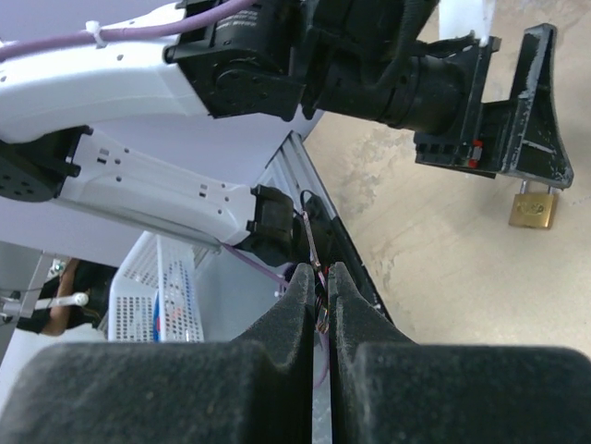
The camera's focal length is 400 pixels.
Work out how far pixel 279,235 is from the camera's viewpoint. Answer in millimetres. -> ~496 mm.
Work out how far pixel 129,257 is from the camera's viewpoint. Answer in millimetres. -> ~969 mm.
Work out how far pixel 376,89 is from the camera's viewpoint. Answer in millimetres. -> ~272 mm.
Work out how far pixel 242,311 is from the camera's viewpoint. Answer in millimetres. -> ~735 mm.
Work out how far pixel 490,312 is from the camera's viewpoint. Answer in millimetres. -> ~366 mm.
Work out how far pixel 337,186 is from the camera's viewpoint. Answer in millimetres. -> ~627 mm.
